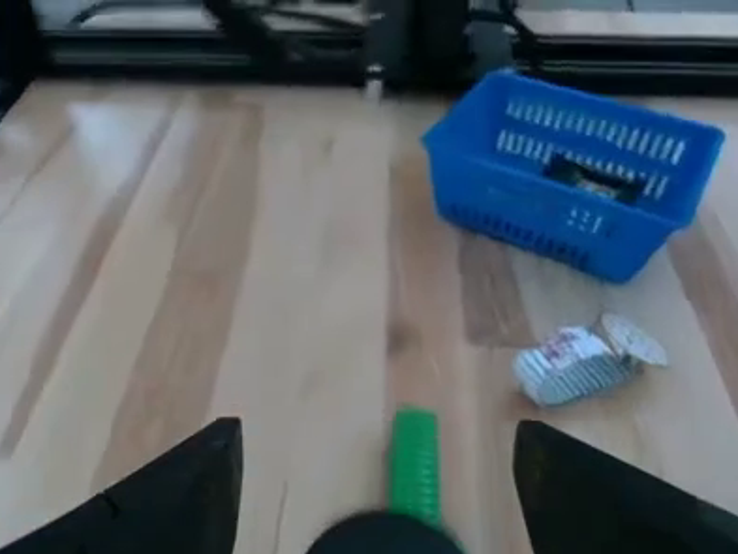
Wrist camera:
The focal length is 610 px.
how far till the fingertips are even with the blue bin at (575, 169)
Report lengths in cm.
Approx. 33.7 cm.

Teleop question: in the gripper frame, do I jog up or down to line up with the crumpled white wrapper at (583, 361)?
Down.

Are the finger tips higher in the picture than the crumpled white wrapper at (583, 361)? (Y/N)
N.

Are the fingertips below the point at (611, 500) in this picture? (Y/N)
N.

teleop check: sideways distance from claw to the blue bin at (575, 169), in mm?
Right by 163 mm.

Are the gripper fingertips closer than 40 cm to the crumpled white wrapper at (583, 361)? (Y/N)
Y.

